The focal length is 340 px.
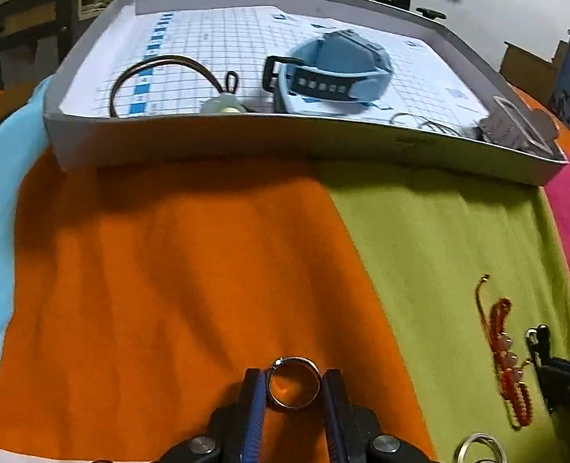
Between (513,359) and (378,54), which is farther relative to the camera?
(378,54)

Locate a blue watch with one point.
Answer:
(331, 70)

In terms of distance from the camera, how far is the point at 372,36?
0.31 meters

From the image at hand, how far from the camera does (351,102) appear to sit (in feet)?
0.67

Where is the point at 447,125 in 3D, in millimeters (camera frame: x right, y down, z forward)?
(118, -84, 227)

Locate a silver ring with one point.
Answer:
(294, 372)

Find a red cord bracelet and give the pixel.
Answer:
(509,367)

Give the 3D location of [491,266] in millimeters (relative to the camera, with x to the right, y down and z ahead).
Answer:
(118, 15, 171)

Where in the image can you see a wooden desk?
(25, 18)

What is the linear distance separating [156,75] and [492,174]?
23.2 cm

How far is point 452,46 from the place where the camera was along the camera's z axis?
1.049 feet

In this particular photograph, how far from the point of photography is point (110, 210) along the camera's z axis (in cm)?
15.5

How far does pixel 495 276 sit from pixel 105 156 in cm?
21.5

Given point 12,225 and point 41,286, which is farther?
point 12,225

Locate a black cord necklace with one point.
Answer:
(165,68)

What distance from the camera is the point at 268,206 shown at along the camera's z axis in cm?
16.0

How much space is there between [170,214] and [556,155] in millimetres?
280

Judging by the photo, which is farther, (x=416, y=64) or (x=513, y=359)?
(x=416, y=64)

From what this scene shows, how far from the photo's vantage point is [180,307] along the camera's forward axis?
130 mm

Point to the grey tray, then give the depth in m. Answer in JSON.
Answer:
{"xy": [298, 150], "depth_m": 0.169}

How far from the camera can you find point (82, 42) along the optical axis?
0.584 ft

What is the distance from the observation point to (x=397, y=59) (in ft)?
0.92

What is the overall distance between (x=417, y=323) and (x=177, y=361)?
102mm
